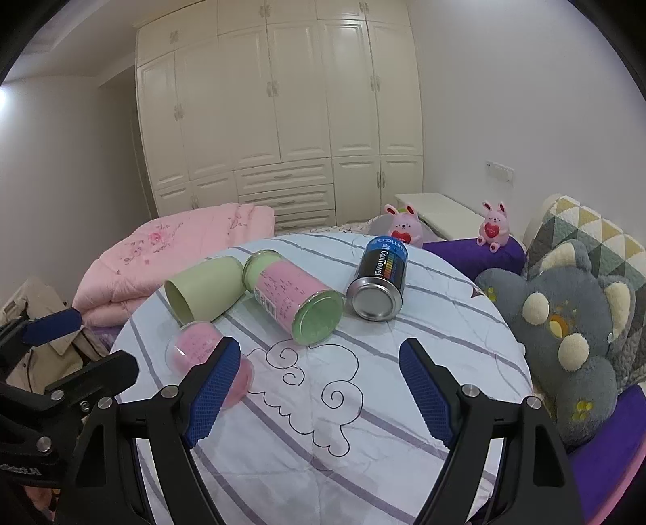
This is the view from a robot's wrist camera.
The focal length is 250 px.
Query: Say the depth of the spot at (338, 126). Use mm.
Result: roughly 1661 mm
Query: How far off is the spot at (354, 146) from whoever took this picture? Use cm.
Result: roughly 175.6 cm
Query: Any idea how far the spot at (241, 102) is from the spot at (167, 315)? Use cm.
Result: roughly 184.8 cm
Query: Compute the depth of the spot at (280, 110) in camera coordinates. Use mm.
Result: roughly 1559 mm
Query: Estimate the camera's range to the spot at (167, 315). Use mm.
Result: roughly 323 mm
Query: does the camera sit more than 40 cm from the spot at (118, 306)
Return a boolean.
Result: true
